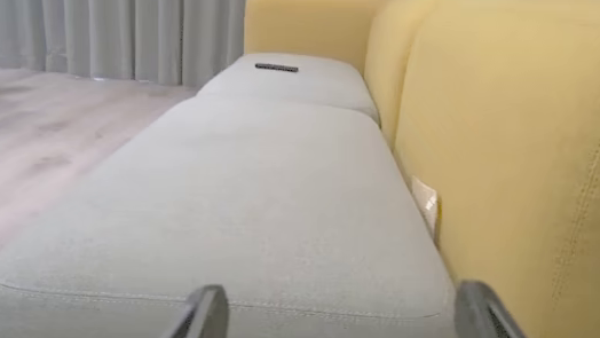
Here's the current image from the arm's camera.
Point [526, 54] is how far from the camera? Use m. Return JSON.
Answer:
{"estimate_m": 0.676}
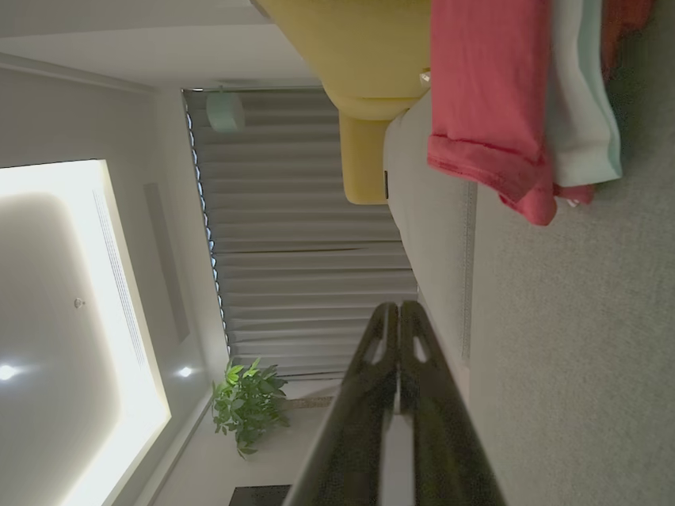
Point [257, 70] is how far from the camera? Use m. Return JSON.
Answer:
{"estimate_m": 2.835}
